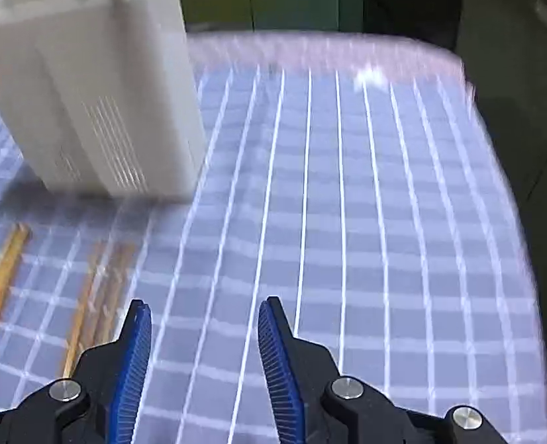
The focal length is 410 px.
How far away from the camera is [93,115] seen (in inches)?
8.82

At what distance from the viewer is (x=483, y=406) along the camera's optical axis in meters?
0.189

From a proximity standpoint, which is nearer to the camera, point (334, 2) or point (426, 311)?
point (426, 311)

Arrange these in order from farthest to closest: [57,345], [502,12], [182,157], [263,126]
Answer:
[502,12] > [263,126] > [182,157] > [57,345]

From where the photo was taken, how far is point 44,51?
187 millimetres

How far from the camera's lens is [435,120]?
338 millimetres

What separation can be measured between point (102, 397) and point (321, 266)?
0.188 metres

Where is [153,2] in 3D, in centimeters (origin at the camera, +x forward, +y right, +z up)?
(17.3, -5.5, 10.8)

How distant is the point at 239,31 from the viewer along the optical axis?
66.53 inches

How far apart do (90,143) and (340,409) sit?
23.4 cm

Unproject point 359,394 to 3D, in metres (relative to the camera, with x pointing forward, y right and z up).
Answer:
(0.082, 0.020, -0.037)

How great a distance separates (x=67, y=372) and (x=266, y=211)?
165 mm

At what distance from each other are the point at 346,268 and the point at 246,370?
87 millimetres

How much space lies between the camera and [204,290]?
240 millimetres

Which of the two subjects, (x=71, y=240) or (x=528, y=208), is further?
(x=528, y=208)

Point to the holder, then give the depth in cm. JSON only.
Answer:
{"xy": [97, 96], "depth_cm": 21.2}

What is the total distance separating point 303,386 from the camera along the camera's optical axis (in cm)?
8.5

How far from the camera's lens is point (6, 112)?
0.230 meters
